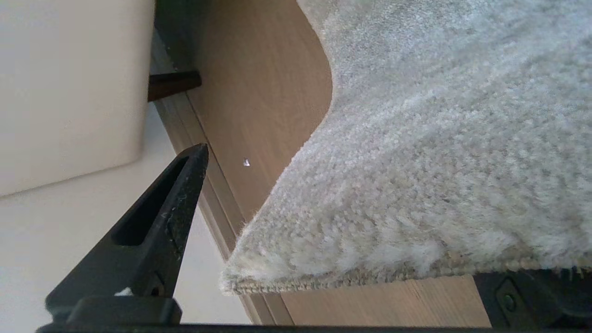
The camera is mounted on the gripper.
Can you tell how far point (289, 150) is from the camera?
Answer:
Around 46.3 centimetres
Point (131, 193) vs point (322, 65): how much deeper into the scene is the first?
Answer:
Around 22.1 centimetres
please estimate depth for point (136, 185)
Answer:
Around 58.9 centimetres
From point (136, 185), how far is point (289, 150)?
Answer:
Around 33.9 centimetres
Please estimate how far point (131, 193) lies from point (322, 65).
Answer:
Around 45.4 centimetres
